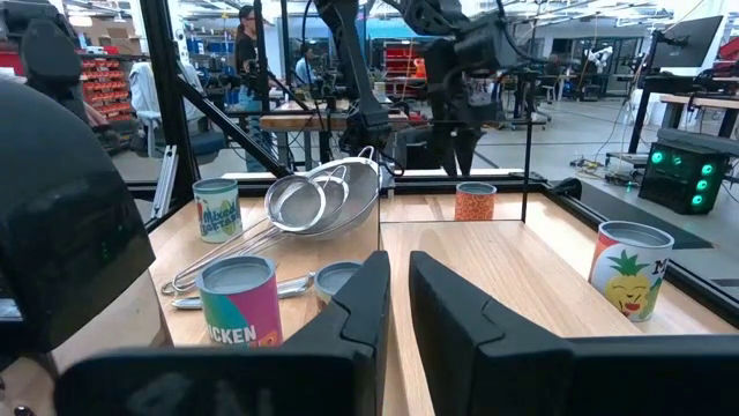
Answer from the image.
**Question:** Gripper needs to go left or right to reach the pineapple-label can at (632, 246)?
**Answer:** right

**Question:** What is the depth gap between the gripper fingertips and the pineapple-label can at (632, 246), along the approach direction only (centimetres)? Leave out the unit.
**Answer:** 23

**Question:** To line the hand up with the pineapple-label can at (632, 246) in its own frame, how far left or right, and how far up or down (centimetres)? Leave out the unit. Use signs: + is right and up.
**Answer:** 25, -11

